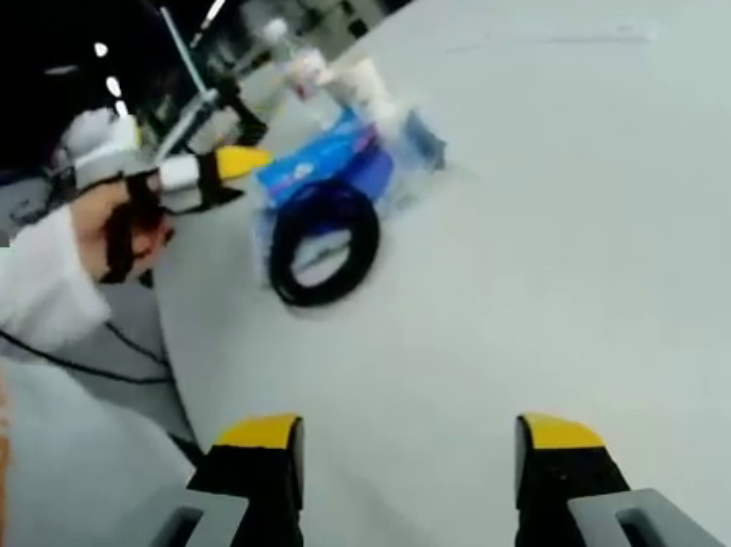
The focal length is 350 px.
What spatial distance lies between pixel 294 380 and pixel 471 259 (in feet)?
0.487

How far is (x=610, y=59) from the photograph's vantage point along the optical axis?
0.745ft

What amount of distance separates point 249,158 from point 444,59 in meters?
0.313

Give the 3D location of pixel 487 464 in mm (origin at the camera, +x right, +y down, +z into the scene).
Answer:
(55, 90, 138)

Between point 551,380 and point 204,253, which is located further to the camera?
point 204,253

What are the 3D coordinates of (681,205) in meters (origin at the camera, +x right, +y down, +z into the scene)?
(0.179, -0.038, 0.135)

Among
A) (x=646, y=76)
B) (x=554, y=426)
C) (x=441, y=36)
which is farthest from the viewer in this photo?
(x=441, y=36)

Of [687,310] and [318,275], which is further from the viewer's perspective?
[318,275]

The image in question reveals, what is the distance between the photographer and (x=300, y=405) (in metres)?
0.223

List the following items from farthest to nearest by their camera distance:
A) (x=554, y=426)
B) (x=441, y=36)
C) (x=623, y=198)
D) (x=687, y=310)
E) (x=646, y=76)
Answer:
(x=441, y=36) → (x=646, y=76) → (x=623, y=198) → (x=687, y=310) → (x=554, y=426)

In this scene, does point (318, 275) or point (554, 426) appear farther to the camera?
point (318, 275)

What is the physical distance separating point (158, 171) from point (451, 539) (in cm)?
31.9

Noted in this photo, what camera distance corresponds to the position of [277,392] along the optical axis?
242 millimetres

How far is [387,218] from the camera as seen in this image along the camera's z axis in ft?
0.912

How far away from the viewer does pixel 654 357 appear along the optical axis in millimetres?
114

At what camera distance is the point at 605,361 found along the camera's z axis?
0.130m

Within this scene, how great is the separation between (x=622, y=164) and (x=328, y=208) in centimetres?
23.3

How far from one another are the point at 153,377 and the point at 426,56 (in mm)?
572

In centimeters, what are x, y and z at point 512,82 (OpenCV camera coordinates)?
(14.4, -19.3, 29.1)

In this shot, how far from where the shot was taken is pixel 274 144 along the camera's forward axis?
590 millimetres

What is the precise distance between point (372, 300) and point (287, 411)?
100 millimetres

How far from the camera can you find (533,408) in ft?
0.459

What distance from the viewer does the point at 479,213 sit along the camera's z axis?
22.5 cm
